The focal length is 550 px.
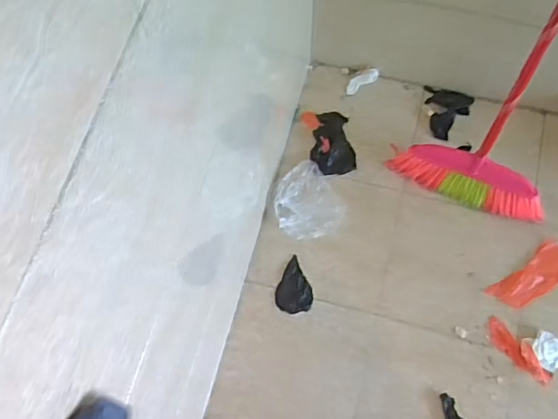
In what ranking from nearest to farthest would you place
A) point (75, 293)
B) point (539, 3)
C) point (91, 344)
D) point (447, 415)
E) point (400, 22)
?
point (75, 293) → point (91, 344) → point (447, 415) → point (539, 3) → point (400, 22)

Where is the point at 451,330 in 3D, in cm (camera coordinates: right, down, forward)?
(37.5, 26.3, 119.1)

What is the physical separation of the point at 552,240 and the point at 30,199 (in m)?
1.30

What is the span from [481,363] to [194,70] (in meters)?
0.93

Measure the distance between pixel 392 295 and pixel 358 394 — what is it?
0.753 ft

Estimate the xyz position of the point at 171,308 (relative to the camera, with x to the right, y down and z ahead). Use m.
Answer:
(-0.135, 0.124, 0.689)

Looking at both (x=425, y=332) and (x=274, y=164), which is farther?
(x=274, y=164)

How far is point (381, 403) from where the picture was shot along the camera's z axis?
1.13 meters

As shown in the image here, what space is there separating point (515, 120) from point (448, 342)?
2.467 feet

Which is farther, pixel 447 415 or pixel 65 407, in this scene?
pixel 447 415

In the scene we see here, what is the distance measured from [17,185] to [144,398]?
43.3cm

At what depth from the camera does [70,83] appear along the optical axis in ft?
1.13

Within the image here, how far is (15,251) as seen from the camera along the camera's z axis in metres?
0.33

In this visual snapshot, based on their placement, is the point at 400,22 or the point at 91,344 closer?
the point at 91,344

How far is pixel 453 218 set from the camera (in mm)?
1342

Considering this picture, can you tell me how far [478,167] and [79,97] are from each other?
1.12 metres

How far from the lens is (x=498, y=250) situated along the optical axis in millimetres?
1276

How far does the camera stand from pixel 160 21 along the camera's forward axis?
1.514ft

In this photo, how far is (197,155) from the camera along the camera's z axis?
653 mm

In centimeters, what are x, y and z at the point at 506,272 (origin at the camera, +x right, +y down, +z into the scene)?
(52.2, 14.5, 125.4)

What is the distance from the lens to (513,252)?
1.29 m

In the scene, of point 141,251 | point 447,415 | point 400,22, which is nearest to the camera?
point 141,251

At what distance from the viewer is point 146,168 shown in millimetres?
499
